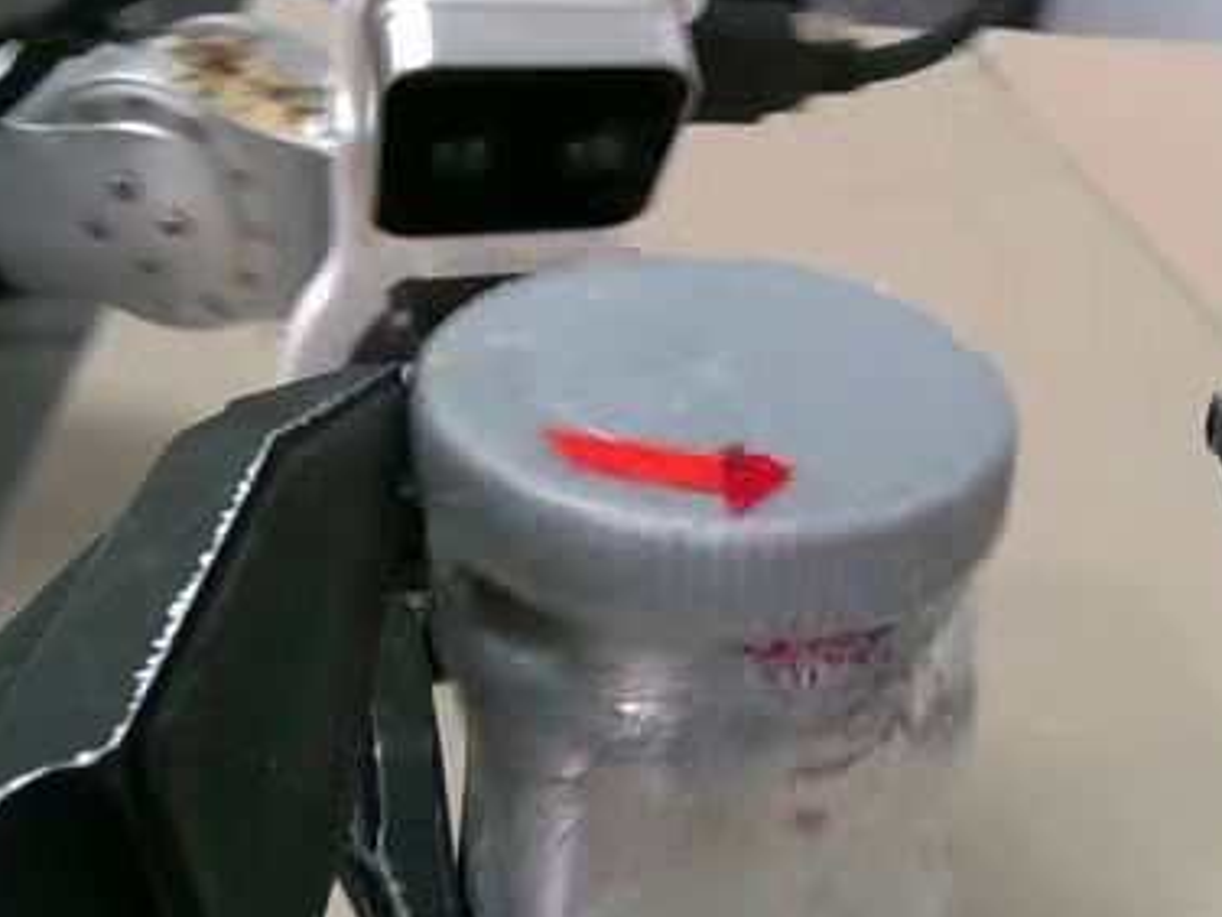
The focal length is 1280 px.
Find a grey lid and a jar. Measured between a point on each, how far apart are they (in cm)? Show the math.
Grey lid: at (797, 365), depth ≈ 10.5 cm
Jar: at (719, 479), depth ≈ 9.1 cm
Gap across the image ≈ 1.0 cm
Depth gap = 10.5 − 9.1 = 1.4 cm
Total distance = √(gap across the image² + depth gap²) = √(1.0² + 1.4²) = 1.7 cm
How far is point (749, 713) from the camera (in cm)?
9.1
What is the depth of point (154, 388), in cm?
36.4
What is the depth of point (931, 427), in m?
0.10
